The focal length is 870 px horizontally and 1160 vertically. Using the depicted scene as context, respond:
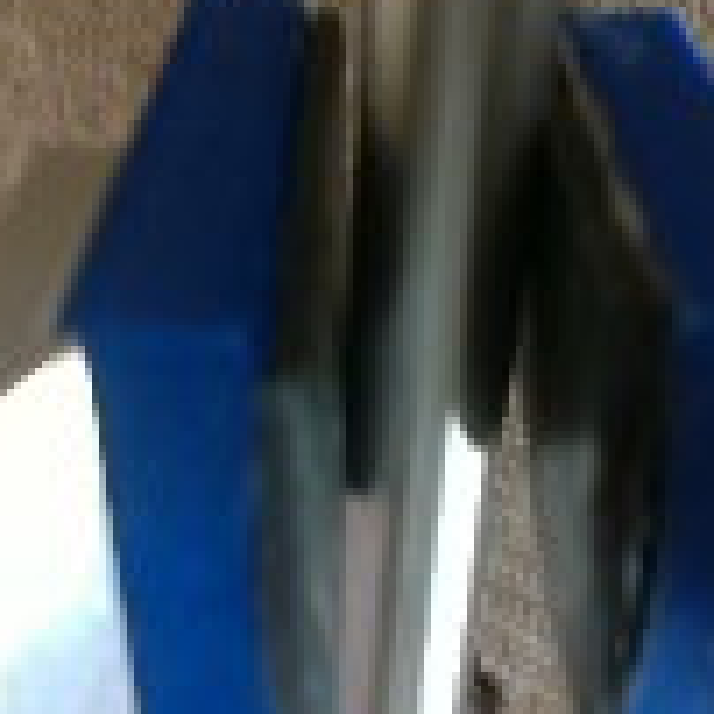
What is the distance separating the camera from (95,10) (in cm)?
30.7

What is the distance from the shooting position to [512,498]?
307mm

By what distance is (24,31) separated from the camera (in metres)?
0.32

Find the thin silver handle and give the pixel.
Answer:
(470,109)

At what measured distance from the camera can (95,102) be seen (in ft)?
1.04
